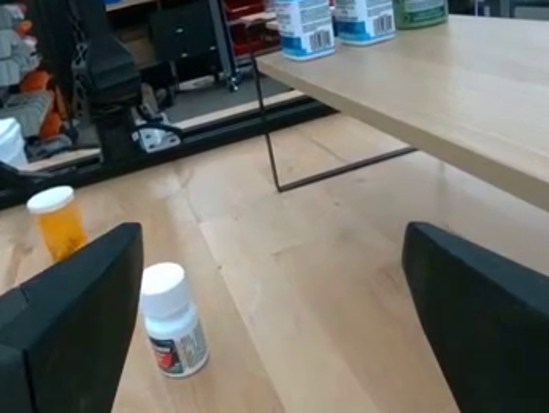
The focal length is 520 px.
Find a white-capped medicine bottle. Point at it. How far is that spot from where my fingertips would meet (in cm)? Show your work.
Where the fingertips would meet: pixel (273, 241), depth ≈ 10.9 cm
White-capped medicine bottle: pixel (168, 310), depth ≈ 31.0 cm
Ahead = object depth - fingertip depth = 31.0 - 10.9 = 20.1 cm
Right of the fingertips ≈ -4.3 cm
Down from the fingertips ≈ 7.6 cm
Total distance = √(ahead² + right² + down²) = √(20.1² + (-4.3)² + 7.6²) = 21.9 cm
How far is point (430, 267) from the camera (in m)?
0.09
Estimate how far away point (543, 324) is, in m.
0.07
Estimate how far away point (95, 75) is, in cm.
66.1
